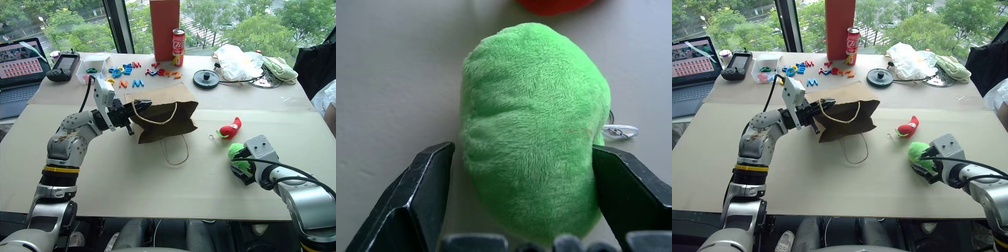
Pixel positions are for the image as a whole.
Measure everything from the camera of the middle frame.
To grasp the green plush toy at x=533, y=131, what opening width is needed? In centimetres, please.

I'd say 6.9 cm.

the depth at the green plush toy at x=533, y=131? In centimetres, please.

I'd estimate 7.4 cm.

